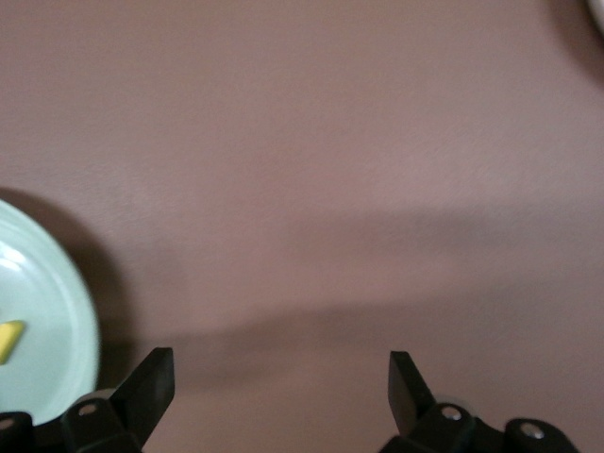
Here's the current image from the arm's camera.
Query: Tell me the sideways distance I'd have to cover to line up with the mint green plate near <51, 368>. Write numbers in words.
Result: one hundred fifty-two millimetres to the left
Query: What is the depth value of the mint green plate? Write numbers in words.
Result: two hundred thirty-two millimetres
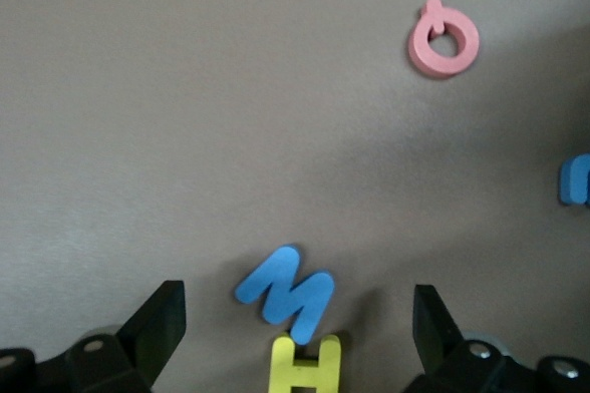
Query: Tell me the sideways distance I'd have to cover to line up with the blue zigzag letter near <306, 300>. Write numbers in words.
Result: three millimetres to the right
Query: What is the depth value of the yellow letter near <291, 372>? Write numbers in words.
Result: one hundred sixty-three millimetres
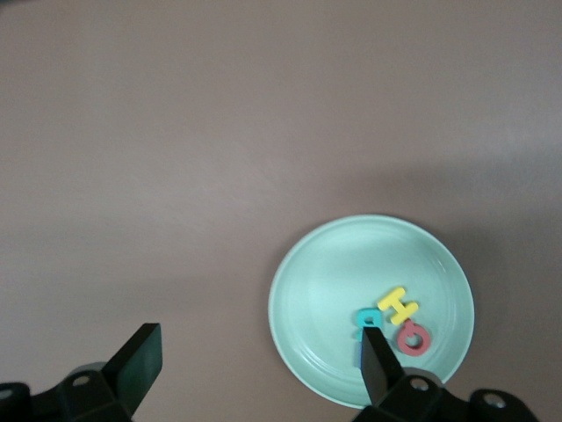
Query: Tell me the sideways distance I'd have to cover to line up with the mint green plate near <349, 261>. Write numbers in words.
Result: seventy-nine millimetres to the right
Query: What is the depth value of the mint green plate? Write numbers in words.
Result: three hundred fifty-seven millimetres
